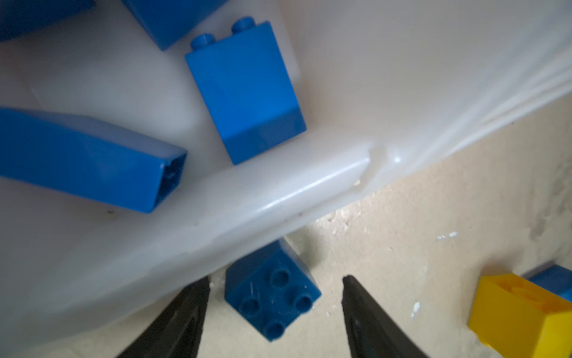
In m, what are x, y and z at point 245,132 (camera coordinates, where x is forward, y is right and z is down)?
(0.074, -0.011, -0.014)

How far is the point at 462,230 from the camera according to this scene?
0.422 feet

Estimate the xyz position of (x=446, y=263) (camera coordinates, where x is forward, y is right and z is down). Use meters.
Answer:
(0.131, 0.112, 0.055)

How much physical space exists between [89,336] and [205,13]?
0.144m

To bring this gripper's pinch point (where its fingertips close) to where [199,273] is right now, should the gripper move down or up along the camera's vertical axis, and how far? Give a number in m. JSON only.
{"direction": "up", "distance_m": 0.023}

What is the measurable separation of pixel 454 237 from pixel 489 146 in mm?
56

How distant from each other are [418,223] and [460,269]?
0.051m

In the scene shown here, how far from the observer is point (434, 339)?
141 millimetres

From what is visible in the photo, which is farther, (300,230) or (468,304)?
(468,304)

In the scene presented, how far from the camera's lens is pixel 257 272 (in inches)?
3.36

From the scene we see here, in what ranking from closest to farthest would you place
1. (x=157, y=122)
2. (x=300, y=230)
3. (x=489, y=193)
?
(x=157, y=122)
(x=300, y=230)
(x=489, y=193)

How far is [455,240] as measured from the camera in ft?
0.423

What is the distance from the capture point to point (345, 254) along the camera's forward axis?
0.377 feet

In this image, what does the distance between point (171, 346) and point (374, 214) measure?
0.107 meters

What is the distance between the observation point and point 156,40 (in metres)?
0.071

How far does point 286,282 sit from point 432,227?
0.329ft

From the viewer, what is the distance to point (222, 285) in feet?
0.341

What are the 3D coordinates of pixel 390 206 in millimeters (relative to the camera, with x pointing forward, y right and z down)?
(115, 66, 18)

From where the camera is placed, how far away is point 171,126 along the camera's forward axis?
83mm

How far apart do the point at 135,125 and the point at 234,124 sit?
4.2cm

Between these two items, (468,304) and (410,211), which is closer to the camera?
(410,211)

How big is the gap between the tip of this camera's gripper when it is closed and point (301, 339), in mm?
50

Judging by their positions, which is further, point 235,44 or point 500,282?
point 500,282

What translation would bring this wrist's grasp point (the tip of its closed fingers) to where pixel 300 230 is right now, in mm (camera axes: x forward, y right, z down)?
(12, 14, -23)

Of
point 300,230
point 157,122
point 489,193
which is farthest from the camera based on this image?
point 489,193

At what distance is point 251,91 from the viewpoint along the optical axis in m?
0.072

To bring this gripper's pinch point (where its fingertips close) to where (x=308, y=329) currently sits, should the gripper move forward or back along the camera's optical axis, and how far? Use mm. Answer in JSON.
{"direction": "forward", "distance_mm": 24}
